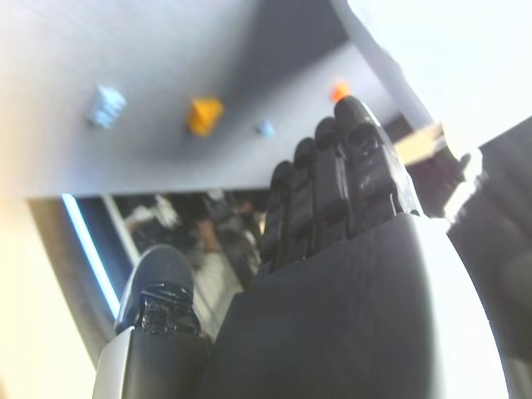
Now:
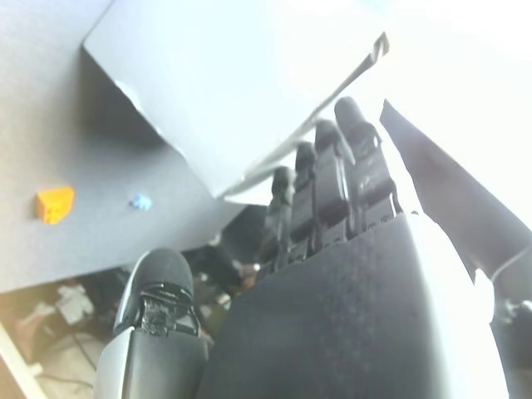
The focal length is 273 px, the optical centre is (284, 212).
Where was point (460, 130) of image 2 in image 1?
out of view
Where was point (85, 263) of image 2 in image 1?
[205, 179]
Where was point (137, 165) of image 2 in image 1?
[276, 86]
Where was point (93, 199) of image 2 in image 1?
[231, 116]
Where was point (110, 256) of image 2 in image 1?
[224, 177]
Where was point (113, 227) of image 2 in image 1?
[235, 149]
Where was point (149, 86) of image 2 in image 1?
out of view
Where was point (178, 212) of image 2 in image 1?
[287, 145]
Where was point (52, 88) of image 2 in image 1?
out of view
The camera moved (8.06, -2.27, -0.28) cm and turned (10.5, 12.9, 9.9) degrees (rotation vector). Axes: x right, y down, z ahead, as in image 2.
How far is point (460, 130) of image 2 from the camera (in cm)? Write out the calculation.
Same point in image 1: out of view, so can't triangulate
Depth ≈ 41.4 cm
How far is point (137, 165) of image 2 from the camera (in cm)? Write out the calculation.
Same point in image 1: (276, 86)
Lens distortion: small
Without the rotation = (276, 86) rotated by (-10.5, -12.9, -9.9) degrees = (199, 147)
Disparity in x = 199 - 137 = 62 px
Pixels from centre = 199 - 284 = -85 px
Depth = (focal length * move right - pixels from centre * move ahead) / disparity = (273 * 8.06 - (-85) * (-0.28)) / 62 = (2200.38 - 23.8) / 62 = 2176.58 / 62 = 35.1 cm
